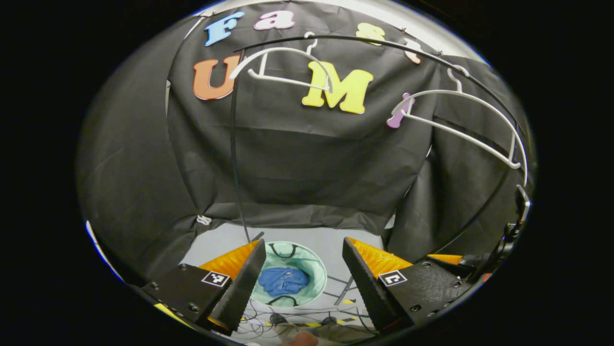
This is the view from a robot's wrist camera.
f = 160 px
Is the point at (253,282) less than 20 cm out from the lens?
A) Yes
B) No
A
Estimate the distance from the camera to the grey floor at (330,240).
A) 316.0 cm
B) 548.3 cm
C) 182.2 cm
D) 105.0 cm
D
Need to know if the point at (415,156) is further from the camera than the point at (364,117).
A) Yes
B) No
A
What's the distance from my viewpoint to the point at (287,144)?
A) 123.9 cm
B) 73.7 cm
B
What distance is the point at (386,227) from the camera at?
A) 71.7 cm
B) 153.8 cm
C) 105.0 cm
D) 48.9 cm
C
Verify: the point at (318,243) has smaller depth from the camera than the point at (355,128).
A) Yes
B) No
B
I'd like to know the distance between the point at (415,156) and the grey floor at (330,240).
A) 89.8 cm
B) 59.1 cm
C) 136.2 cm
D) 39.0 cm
A
